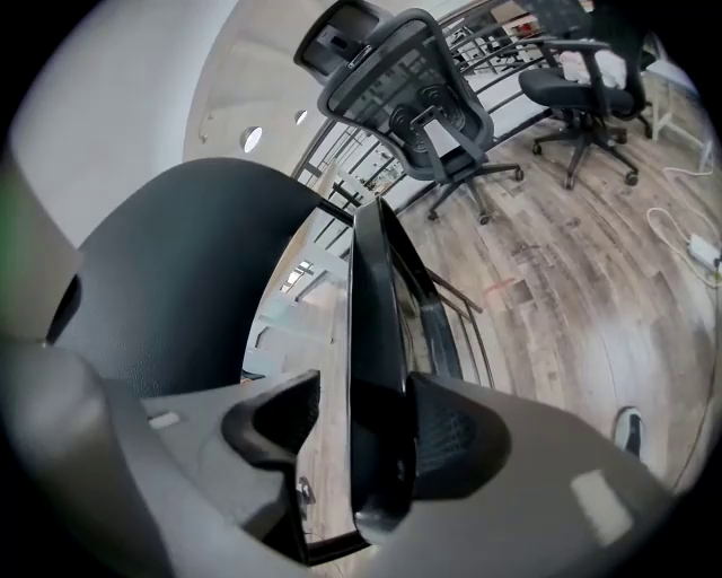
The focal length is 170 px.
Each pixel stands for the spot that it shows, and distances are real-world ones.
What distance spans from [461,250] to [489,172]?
55.6 centimetres

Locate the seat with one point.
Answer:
[373,327]

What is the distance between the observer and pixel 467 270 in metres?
0.82

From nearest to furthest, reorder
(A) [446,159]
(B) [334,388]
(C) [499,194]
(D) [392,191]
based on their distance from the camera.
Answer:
(A) [446,159]
(C) [499,194]
(B) [334,388]
(D) [392,191]

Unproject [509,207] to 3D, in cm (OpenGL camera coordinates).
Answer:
(83.4, 45.9, -72.4)

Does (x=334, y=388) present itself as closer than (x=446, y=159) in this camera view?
No

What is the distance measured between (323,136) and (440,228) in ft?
3.91

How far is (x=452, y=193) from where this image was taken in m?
1.10

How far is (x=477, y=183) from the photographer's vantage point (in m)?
0.95

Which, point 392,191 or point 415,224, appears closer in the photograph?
point 415,224

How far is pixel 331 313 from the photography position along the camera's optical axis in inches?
71.32

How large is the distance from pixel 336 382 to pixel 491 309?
4.031ft

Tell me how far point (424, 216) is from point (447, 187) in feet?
0.99

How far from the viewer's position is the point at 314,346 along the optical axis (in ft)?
6.03

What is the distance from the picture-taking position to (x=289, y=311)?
118.79 inches

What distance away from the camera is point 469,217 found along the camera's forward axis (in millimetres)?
922

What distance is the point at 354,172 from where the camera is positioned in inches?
53.74

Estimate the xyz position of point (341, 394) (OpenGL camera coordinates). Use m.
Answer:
(-0.163, -0.834, -1.193)
